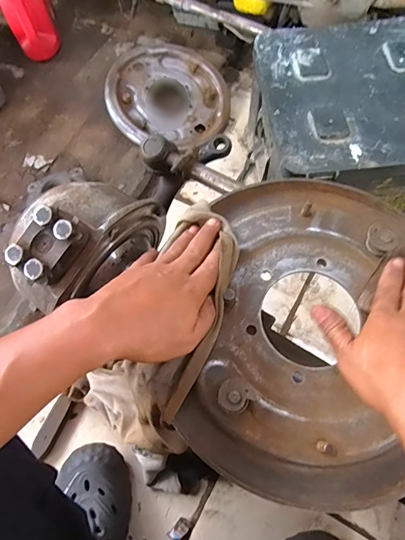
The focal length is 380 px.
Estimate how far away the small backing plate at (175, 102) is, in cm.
95.4
